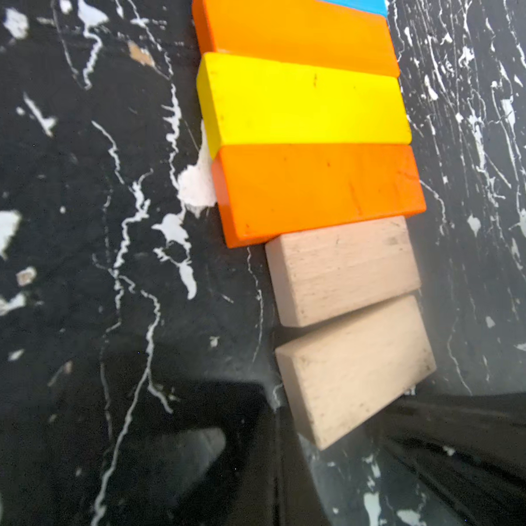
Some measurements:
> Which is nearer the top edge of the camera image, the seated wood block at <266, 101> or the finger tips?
The seated wood block at <266, 101>.
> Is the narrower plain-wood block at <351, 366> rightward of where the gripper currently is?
Yes.
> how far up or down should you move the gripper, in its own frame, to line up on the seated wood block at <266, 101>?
3 inches up.
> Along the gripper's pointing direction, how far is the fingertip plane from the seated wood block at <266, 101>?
Around 2 inches.
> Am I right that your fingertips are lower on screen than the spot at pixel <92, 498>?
No.
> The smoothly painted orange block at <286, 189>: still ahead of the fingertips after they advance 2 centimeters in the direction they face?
Yes.
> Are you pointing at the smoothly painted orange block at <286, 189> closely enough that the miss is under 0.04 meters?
No.
